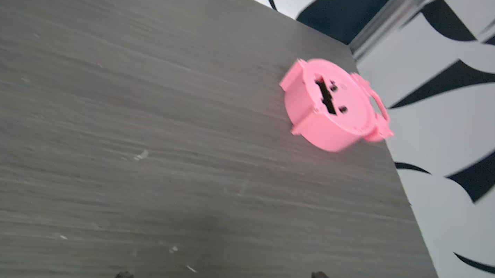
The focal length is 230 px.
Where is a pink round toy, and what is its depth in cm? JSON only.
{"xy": [335, 117], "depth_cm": 25.5}
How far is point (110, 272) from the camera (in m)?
0.143
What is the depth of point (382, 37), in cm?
46.5
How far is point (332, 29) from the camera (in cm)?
47.3
